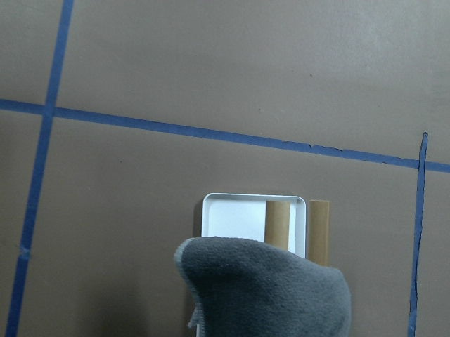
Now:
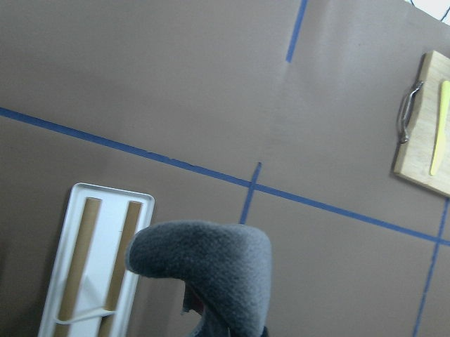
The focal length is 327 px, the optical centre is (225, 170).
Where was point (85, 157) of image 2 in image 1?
[210, 160]
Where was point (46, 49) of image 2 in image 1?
[143, 33]
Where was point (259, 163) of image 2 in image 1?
[425, 133]
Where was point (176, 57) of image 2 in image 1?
[296, 15]
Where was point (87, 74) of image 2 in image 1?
[195, 56]
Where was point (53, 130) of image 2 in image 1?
[166, 132]
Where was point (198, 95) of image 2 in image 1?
[332, 58]
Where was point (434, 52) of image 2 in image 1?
out of view
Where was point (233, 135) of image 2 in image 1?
[384, 102]
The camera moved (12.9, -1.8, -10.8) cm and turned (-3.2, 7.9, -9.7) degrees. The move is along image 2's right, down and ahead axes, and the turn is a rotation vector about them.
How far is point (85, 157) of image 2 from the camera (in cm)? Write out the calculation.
In image 1: (210, 160)
Lens distortion: small
Corrected for the turn = (210, 160) rotated by (3.2, -7.9, 9.7) degrees = (168, 135)
Shift in x = 168 − 85 = 83 px
Pixels from centre = 168 − 225 = -57 px
Depth = (focal length × move right − pixels from centre × move ahead) / shift = (327 × 12.9 − (-57) × (-10.8)) / 83 = (4218.3 − 615.6) / 83 = 3602.7 / 83 = 43.4 cm
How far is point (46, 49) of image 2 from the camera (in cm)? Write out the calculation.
In image 1: (143, 33)
Lens distortion: small
Corrected for the turn = (143, 33) rotated by (3.2, -7.9, 9.7) degrees = (118, -12)
Shift in x = 118 − 46 = 72 px
Pixels from centre = 118 − 225 = -107 px
Depth = (focal length × move right − pixels from centre × move ahead) / shift = (327 × 12.9 − (-107) × (-10.8)) / 72 = (4218.3 − 1155.6) / 72 = 3062.7 / 72 = 42.5 cm
